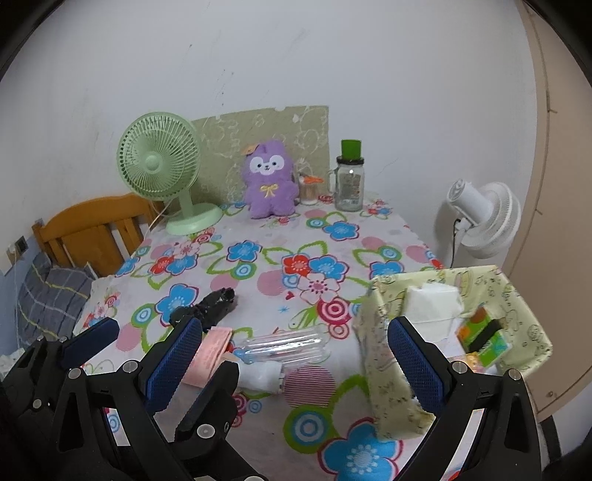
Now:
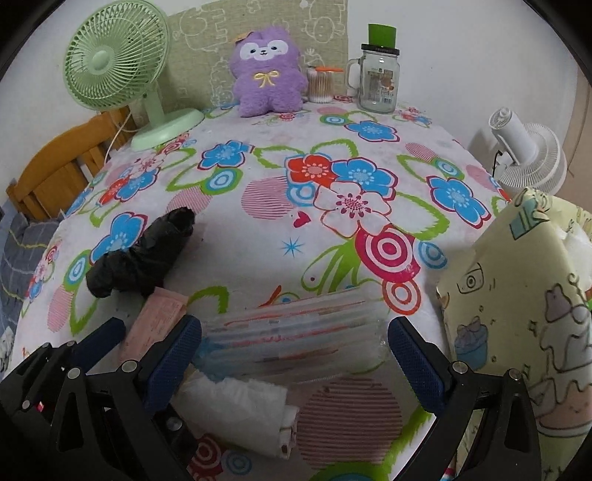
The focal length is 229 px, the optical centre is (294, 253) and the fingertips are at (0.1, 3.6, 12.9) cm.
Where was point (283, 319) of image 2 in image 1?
[279, 339]
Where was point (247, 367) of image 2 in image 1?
[262, 359]
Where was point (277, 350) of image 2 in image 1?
[276, 351]
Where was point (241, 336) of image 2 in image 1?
[260, 345]
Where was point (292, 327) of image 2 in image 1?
[283, 342]
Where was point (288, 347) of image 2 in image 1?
[281, 350]
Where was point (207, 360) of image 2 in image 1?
[244, 355]
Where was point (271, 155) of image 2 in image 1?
[273, 254]
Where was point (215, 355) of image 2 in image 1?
[247, 353]
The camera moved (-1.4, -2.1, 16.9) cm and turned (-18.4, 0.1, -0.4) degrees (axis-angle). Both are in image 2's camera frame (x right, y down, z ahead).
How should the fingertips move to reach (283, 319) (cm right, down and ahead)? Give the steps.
In image 1: (279, 339)
Lens distortion: too large to triangulate
Estimated depth ≈ 12.0 cm
Right of the camera = (x - centre x) · depth / focal length = (283 - 294) · 12.0 / 229 = -0.6 cm
Down from the camera = (y - centre y) · depth / focal length = (319 - 253) · 12.0 / 229 = 3.5 cm
From the fingertips = (right, down, depth) - fingertips = (-0.6, 3.5, 12.0) - (0.1, 3.6, 12.9) = (-0.7, -0.1, -0.9) cm
Would the fingertips close on that exact spot? yes
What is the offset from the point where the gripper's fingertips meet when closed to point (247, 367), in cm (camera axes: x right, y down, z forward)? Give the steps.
In image 1: (262, 359)
Lens distortion: large, but it mostly cancels out here
With the camera's turn undone = (262, 359) rotated by (18.4, -0.1, 0.4) degrees = (264, 279)
Disparity in y = 279 - 367 = -88 px
Pixels from centre = 279 - 253 = 26 px
Depth = (focal length · move down - pixels from centre · move ahead) / disparity = (229 · (-2.1) - 26 · 16.9) / (-88) = (-480.9 - 439.4) / (-88) = -920.3 / (-88) = 10.5 cm
Right of the camera ≈ -2.4 cm
Down from the camera ≈ 5.8 cm
From the fingertips = (right, down, depth) - fingertips = (-2.4, 5.8, 10.5) - (0.1, 3.6, 12.9) = (-2.5, 2.2, -2.4) cm
Would the fingertips close on that exact spot? maybe
